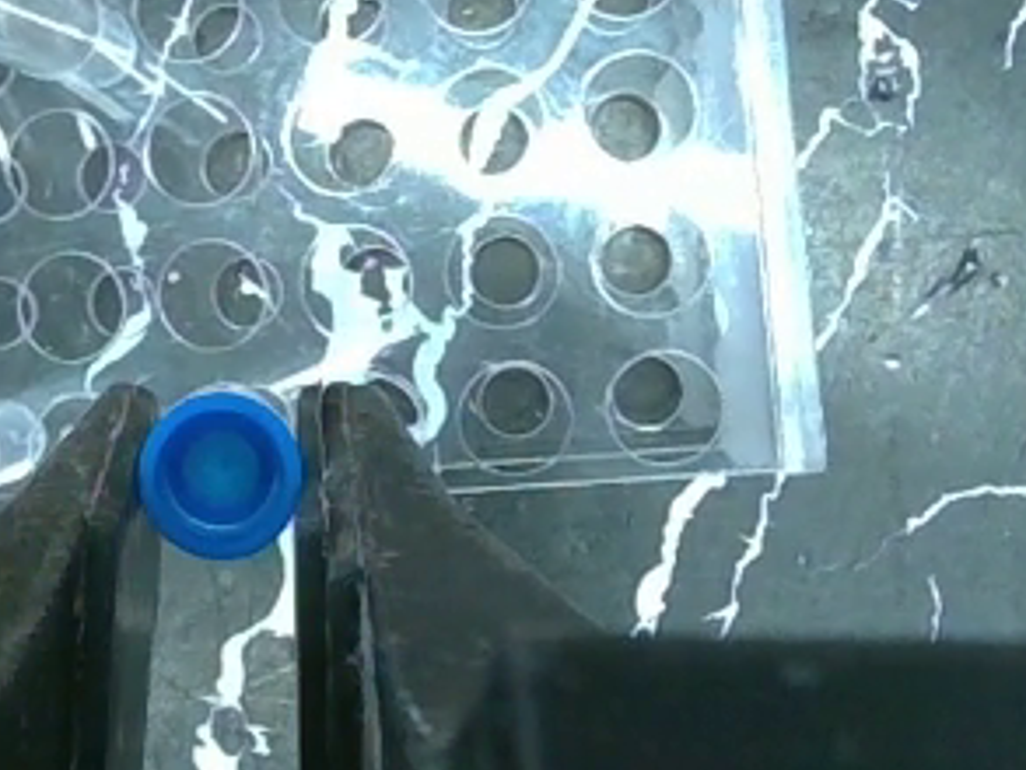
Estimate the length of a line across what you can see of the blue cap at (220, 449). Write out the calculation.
Physical size: about 1.4 cm
Opposite edges: (220, 390), (220, 558)
Size in pixels = 558 - 390 = 168 px
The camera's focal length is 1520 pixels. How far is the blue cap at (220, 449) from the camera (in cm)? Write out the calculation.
Distance from the camera = focal length * physical size / size in pixels = 1520 * 1.4 / 168 = 12.7 cm
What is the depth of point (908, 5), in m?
0.220
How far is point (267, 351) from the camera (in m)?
0.229
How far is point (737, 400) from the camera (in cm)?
21.9
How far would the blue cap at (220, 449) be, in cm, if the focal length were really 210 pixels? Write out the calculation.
Distance from the camera = focal length * physical size / size in pixels = 210 * 1.4 / 168 = 1.8 cm
